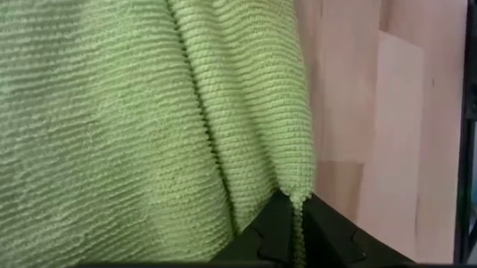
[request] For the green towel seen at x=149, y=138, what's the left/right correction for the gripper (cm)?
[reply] 4.9 cm left
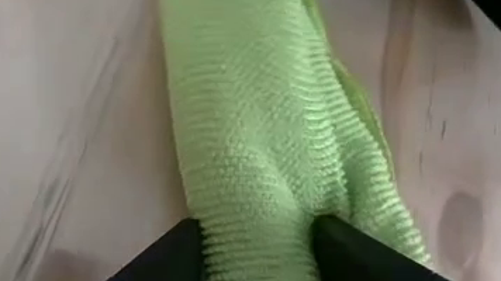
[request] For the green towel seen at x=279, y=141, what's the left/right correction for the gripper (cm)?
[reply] 0.4 cm right
